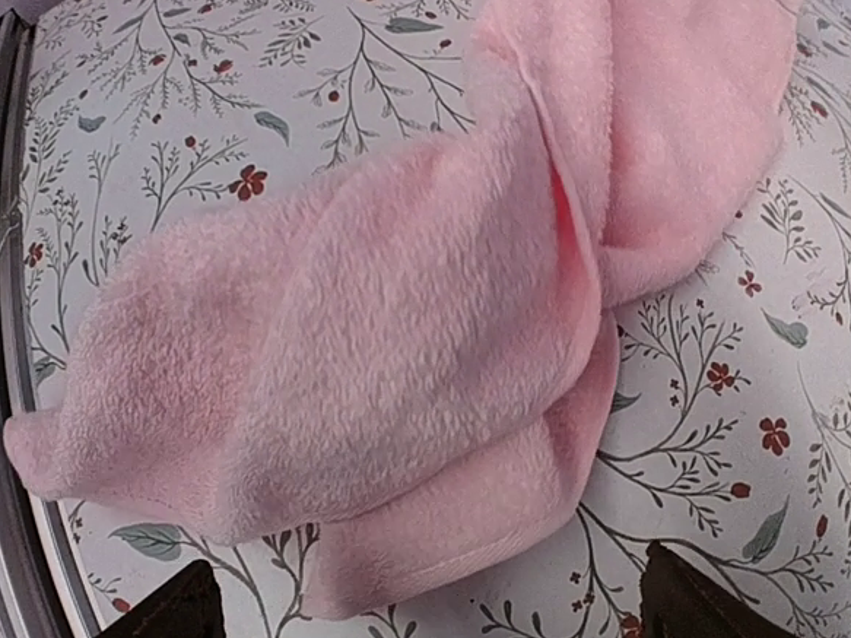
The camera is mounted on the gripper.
Prompt: Can you tell how far the pink towel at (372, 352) is from the camera?
Response: 116 mm

Prompt: to reach the pink towel do the jaws go right? Answer yes or no.
Response: no

